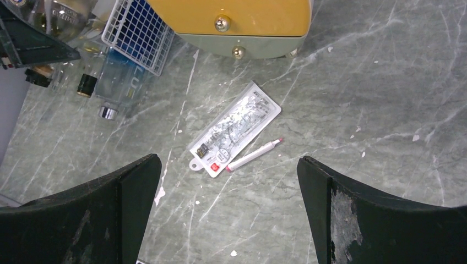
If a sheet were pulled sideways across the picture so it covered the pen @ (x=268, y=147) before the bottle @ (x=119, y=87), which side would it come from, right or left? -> right
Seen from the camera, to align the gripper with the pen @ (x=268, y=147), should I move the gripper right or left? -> right
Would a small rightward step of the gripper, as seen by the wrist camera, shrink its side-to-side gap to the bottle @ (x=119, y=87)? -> no
